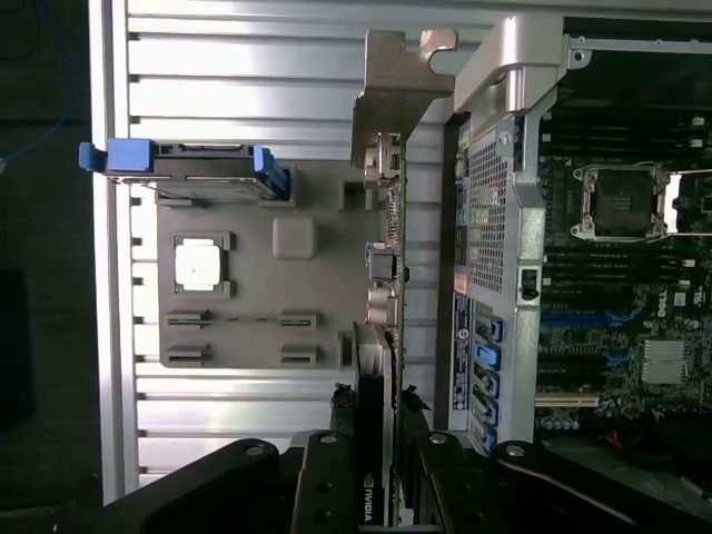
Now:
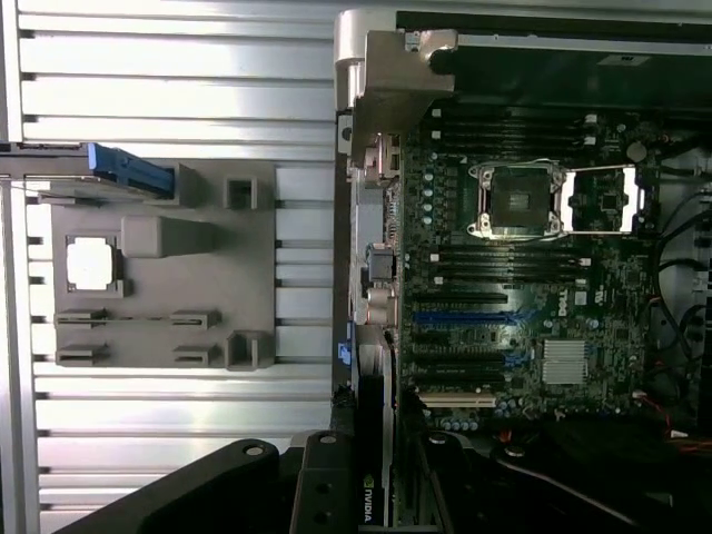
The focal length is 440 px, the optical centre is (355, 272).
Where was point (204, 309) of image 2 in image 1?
[309, 310]
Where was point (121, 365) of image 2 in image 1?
[225, 366]
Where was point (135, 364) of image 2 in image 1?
[237, 365]
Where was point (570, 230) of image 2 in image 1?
[673, 232]
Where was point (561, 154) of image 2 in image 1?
[664, 156]
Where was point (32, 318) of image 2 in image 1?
[134, 319]
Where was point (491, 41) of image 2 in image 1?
[653, 47]
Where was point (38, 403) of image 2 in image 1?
[139, 403]
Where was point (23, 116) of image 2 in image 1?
[130, 117]
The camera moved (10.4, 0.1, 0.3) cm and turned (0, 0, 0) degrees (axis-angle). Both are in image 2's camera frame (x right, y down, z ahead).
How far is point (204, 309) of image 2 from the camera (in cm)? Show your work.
In image 1: (309, 310)
Lens distortion: small
With the camera's turn undone = (309, 310) rotated by (0, 0, 0) degrees = (309, 310)
Parallax in x = 309 - 204 = 105 px
Pixels from centre = 309 - 355 = -46 px
Depth = (focal length * move right - pixels from centre * move ahead) / parallax = (440 * 10.4 - (-46) * 0.3) / 105 = (4576 - (-13.8)) / 105 = 4589.8 / 105 = 43.7 cm
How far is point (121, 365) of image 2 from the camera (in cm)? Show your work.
In image 1: (225, 366)
Lens distortion: small
With the camera's turn undone = (225, 366) rotated by (0, 0, 0) degrees = (225, 366)
Parallax in x = 225 - 121 = 104 px
Pixels from centre = 225 - 355 = -130 px
Depth = (focal length * move right - pixels from centre * move ahead) / parallax = (440 * 10.4 - (-130) * 0.3) / 104 = (4576 - (-39)) / 104 = 4615 / 104 = 44.4 cm
